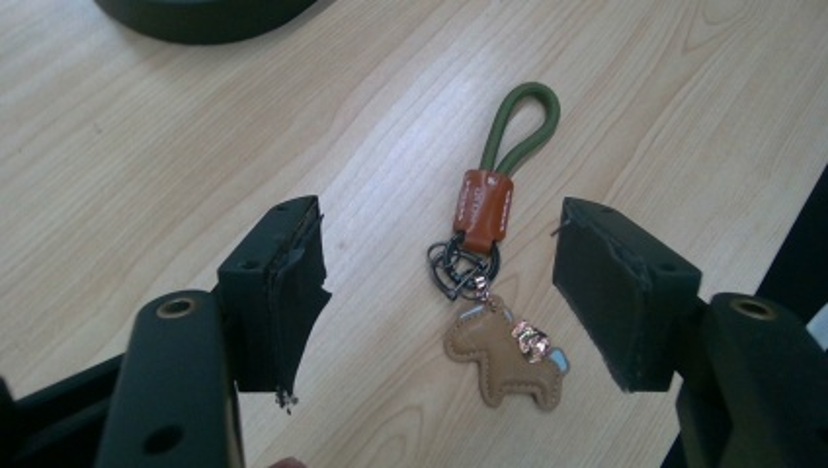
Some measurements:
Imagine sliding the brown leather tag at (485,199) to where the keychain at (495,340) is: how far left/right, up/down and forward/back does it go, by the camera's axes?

Right 0.1 inches / down 2.6 inches / back 0.5 inches.

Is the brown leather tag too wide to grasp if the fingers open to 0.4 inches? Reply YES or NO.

YES.

